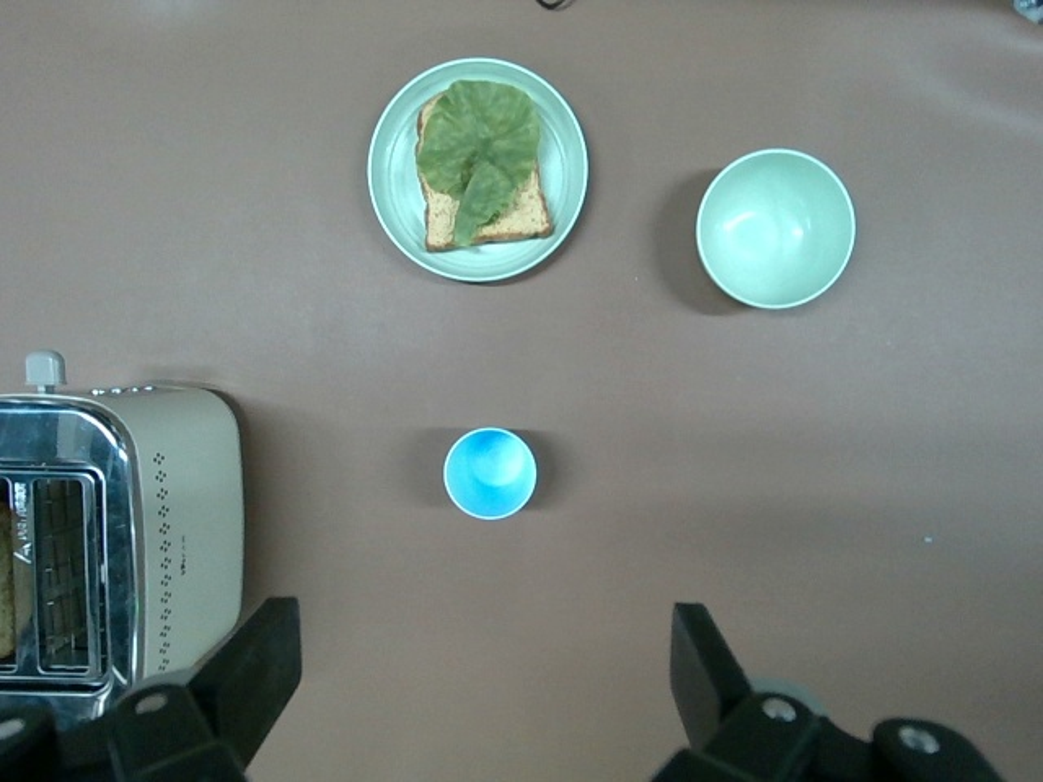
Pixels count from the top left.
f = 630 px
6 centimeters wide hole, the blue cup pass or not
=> no
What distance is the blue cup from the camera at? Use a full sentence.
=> Relative to the camera, the blue cup sits at a depth of 59.1 centimeters.
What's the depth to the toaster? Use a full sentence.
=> The toaster sits 43.3 centimeters from the camera.
